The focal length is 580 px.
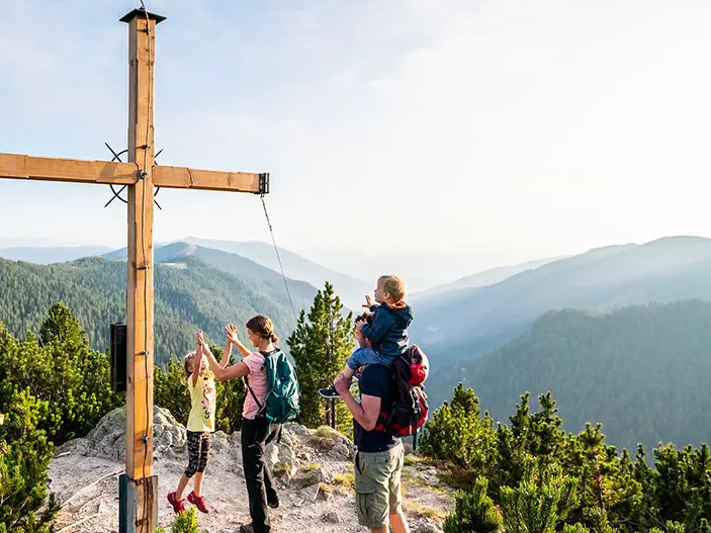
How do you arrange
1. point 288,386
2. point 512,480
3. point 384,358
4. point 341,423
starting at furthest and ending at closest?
point 341,423 > point 512,480 > point 288,386 > point 384,358

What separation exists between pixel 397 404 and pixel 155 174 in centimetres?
280

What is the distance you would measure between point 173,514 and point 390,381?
3.22 m

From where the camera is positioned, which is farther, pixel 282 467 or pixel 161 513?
pixel 282 467

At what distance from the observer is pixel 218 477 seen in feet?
24.7

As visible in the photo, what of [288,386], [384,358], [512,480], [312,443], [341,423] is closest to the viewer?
[384,358]

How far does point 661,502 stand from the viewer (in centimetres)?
694

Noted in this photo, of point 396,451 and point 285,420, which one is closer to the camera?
point 396,451

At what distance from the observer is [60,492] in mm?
6195

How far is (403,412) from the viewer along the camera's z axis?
427cm

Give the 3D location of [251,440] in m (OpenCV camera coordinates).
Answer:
(-0.98, 1.62, 5.22)

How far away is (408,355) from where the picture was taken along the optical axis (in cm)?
436

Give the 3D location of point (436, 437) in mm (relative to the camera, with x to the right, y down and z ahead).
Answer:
(1321, 2986, 10397)

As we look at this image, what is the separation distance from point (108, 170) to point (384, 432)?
3052mm

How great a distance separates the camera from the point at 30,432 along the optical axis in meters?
4.44

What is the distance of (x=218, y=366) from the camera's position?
205 inches

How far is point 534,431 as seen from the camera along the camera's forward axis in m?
7.82

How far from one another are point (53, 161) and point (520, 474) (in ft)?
18.9

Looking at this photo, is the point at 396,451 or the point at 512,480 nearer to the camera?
the point at 396,451

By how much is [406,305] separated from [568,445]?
4.40 meters

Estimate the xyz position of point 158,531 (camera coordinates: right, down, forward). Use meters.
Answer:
(-0.97, 1.31, 2.69)

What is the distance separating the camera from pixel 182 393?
10.6 meters

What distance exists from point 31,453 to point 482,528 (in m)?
3.32
